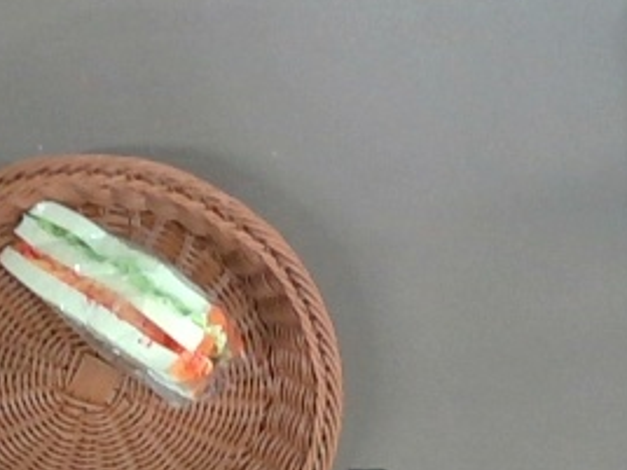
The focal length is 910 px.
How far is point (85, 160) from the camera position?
485 mm

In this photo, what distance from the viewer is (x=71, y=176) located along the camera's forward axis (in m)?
0.483

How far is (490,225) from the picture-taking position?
0.586 metres

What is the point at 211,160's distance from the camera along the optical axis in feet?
1.796

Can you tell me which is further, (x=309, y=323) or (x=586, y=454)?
(x=586, y=454)

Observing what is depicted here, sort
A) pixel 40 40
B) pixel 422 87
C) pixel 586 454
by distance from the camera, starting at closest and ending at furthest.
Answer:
pixel 40 40 → pixel 422 87 → pixel 586 454

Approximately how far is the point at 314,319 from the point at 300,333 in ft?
0.044

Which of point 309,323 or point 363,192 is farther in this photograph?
point 363,192

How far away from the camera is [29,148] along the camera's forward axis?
1.733 feet

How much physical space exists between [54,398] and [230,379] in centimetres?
11.0

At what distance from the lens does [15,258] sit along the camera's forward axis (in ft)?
1.664

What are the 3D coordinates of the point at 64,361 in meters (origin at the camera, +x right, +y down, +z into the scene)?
(-0.154, 0.078, 0.551)

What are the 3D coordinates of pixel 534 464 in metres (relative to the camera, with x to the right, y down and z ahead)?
(0.144, 0.151, 0.634)

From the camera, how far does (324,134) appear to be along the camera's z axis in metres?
0.555

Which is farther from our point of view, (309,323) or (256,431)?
(256,431)

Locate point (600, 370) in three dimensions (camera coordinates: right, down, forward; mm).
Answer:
(184, 87, 624)

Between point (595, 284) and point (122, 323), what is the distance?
314 millimetres

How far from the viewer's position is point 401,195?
572 mm

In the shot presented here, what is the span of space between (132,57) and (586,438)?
38.8cm

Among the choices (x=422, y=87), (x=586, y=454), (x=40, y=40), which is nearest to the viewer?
(x=40, y=40)

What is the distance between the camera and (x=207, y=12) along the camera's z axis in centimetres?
52.5

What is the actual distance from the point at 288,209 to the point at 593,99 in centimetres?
19.7

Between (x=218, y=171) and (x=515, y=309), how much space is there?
211 mm
